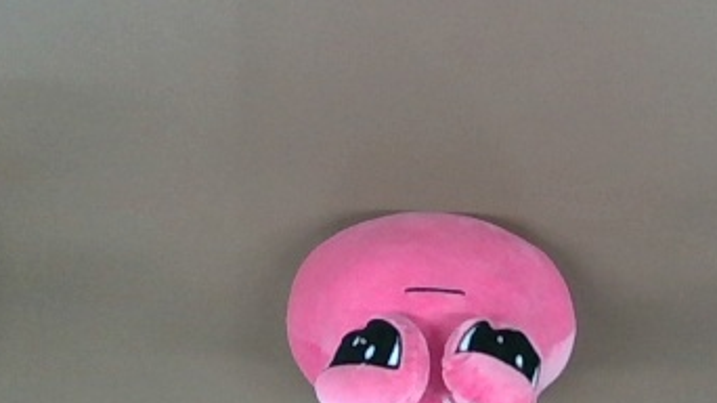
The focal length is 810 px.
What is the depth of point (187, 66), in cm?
57.1
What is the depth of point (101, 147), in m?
0.585
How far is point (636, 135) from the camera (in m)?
0.574
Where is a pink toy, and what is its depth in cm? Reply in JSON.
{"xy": [430, 320], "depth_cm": 44.9}
